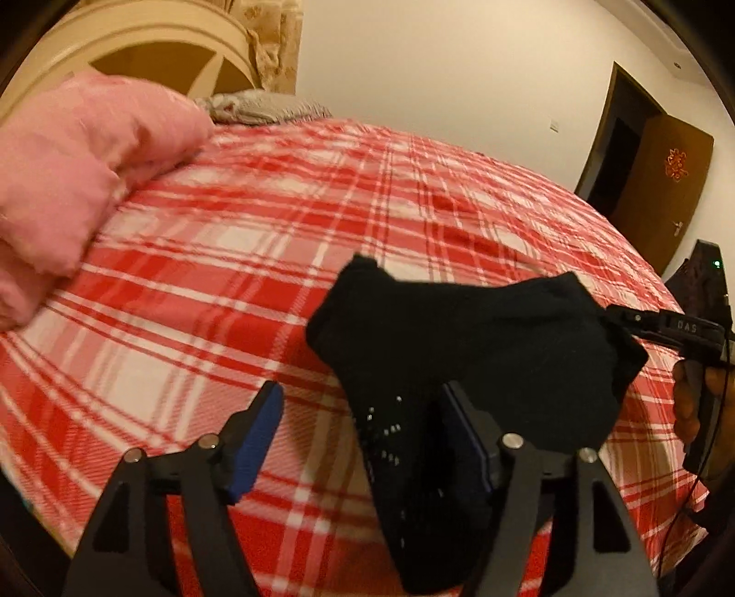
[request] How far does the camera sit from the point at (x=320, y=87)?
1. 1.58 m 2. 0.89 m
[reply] 1. 1.58 m
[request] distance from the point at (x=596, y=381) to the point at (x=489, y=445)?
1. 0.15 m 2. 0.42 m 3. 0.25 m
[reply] 1. 0.15 m
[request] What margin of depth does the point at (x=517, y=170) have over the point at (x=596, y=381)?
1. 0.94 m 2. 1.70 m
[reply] 1. 0.94 m
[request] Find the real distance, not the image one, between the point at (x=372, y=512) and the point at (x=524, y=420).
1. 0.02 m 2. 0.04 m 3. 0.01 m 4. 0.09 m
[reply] 4. 0.09 m
